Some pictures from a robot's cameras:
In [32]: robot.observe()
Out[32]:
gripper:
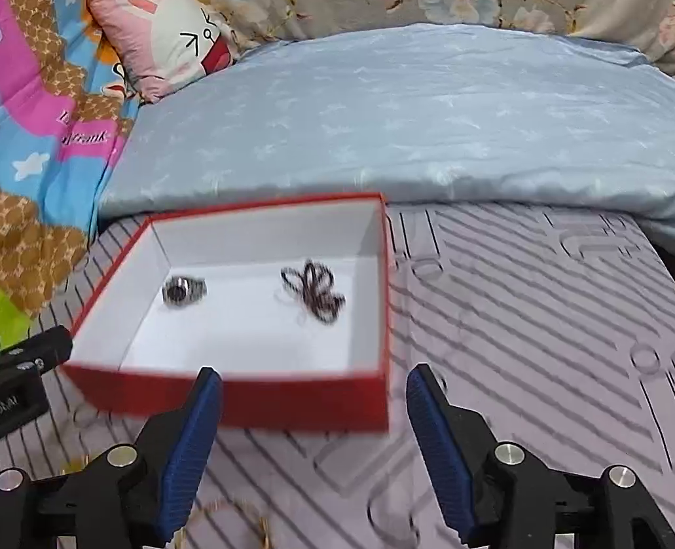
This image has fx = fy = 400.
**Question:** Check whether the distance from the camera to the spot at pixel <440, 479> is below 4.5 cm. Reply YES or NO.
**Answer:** NO

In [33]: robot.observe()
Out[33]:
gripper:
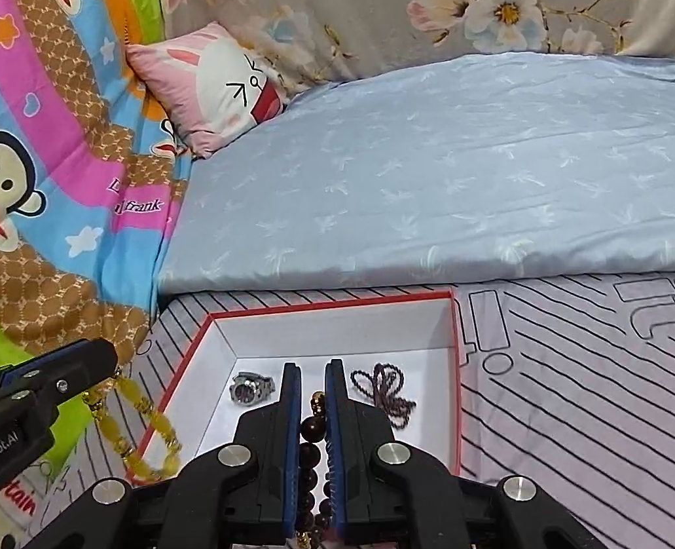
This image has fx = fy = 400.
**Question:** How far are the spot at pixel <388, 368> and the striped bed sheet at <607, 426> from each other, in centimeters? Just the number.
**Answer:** 19.5

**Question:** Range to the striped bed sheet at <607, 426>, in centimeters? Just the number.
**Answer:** 24.1

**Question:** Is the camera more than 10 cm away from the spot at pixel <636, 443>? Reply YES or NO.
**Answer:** YES

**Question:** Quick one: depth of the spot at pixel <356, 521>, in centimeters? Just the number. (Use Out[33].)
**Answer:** 6.1

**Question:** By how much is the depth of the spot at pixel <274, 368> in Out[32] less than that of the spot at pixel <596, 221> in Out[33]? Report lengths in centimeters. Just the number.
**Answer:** 8.8

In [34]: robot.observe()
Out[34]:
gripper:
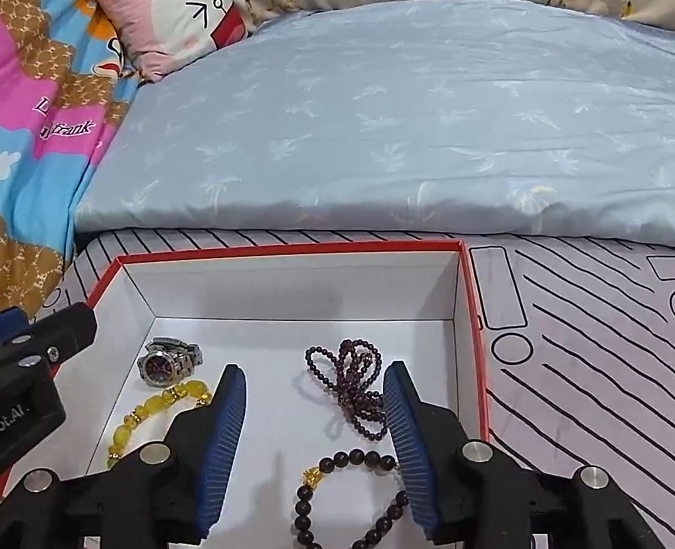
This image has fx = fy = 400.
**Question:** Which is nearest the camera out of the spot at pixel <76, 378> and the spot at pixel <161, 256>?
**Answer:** spot at pixel <76, 378>

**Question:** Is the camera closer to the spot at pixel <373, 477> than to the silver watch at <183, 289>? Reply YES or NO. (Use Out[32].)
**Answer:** YES

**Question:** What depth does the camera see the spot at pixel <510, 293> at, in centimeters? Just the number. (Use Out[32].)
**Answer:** 31.3

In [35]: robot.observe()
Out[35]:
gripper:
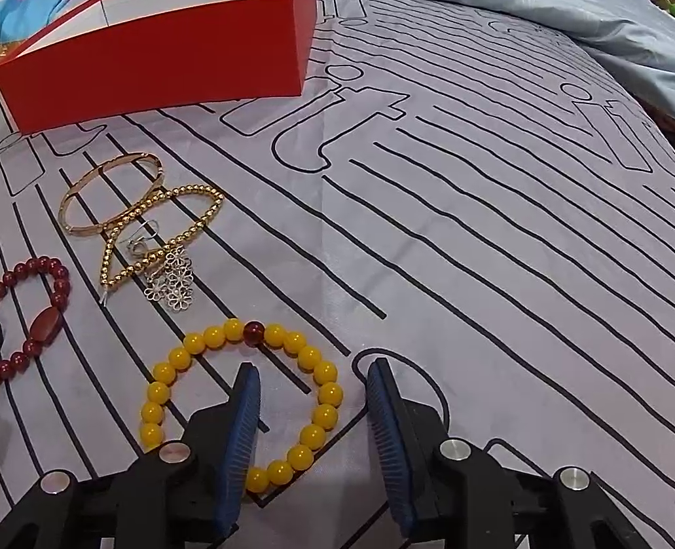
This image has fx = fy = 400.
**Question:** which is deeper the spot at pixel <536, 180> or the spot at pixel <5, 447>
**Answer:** spot at pixel <536, 180>

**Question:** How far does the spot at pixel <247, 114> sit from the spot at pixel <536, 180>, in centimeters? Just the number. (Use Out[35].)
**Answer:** 16.2

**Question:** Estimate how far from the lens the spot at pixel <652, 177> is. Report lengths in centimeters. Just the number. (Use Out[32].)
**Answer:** 37.4

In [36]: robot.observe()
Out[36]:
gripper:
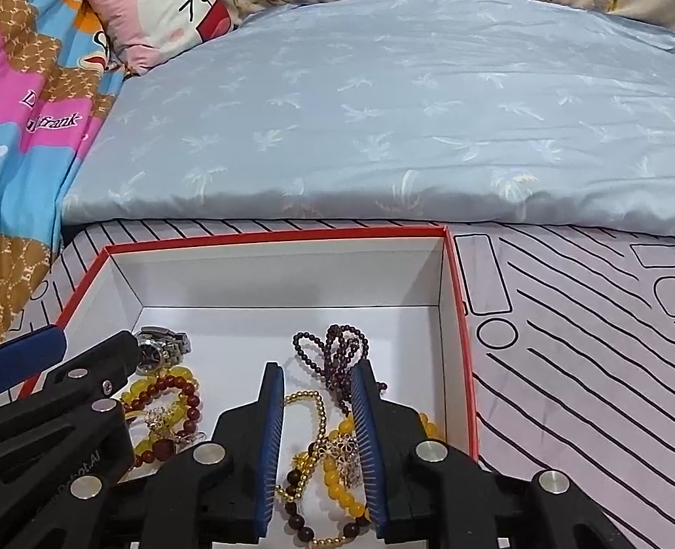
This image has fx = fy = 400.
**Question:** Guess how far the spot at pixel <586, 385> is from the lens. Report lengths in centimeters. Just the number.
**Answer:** 20.1

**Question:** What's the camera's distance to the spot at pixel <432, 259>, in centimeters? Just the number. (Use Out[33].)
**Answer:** 40.5

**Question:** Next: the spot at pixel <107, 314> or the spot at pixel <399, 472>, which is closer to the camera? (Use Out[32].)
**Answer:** spot at pixel <399, 472>

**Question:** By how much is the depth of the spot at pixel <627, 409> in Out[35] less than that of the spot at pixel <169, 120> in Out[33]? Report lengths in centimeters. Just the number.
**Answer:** 74.3

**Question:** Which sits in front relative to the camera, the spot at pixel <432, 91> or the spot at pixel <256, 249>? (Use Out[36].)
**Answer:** spot at pixel <256, 249>

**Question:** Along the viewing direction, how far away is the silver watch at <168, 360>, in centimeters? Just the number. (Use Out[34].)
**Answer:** 24.3

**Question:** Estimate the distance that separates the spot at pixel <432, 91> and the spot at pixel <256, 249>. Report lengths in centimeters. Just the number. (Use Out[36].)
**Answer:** 31.4

